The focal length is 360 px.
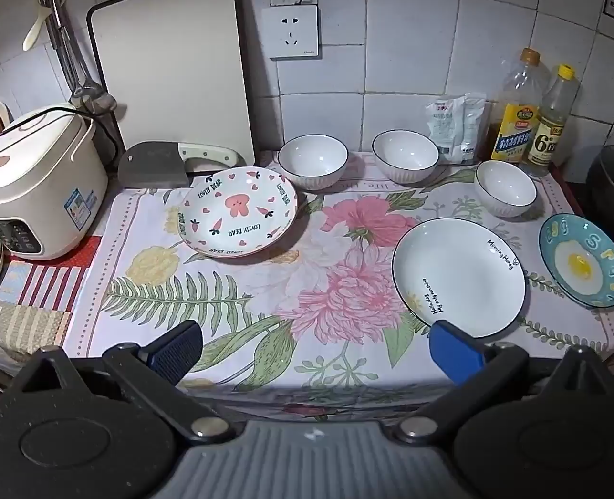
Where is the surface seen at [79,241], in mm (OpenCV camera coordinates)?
(-423, -13, 568)

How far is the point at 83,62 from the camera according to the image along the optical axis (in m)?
0.490

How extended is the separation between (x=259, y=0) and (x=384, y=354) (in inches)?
21.37

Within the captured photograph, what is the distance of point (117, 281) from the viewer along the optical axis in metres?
0.515

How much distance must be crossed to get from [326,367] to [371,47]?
0.491 meters

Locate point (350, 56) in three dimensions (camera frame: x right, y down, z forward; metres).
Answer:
(0.072, -0.319, 0.526)

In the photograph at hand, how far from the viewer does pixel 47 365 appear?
3.04 inches

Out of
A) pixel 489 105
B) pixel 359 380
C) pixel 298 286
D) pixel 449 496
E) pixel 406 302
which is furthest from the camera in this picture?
pixel 489 105

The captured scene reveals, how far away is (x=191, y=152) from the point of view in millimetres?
598

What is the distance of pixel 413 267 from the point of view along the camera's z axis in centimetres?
48.9

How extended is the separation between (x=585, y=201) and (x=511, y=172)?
8.62 inches

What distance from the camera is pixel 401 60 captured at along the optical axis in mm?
524

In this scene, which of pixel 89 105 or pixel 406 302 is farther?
pixel 89 105

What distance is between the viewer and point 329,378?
415mm

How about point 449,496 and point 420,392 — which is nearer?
point 449,496

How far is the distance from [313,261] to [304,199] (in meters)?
0.129

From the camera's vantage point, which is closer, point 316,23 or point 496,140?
point 316,23

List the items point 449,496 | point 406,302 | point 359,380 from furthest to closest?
point 406,302 > point 359,380 > point 449,496

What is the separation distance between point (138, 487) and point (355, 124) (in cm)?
66.1

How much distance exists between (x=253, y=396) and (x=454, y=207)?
1.443ft

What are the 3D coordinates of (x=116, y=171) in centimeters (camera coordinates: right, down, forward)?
(-40.4, -16.3, 66.7)

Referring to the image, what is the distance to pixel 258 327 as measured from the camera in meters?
0.462

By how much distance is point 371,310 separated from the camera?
1.536 feet
